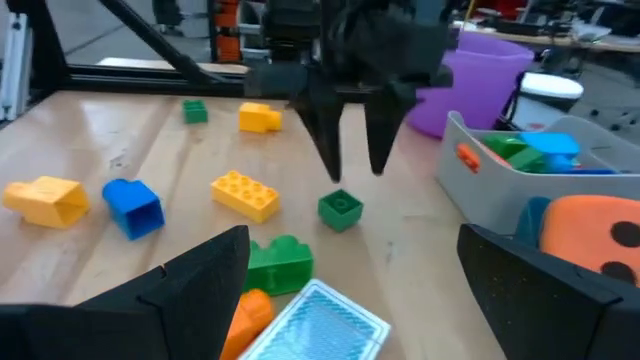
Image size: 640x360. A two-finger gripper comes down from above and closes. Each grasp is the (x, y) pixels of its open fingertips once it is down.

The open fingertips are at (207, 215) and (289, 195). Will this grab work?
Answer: Yes

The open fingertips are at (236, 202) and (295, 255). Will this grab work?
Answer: No

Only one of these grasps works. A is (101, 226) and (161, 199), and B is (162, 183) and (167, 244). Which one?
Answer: A

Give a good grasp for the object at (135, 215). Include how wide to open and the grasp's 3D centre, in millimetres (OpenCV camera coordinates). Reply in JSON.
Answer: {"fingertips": [[89, 233], [179, 202]], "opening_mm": 76, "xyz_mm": [-166, 33, 290]}

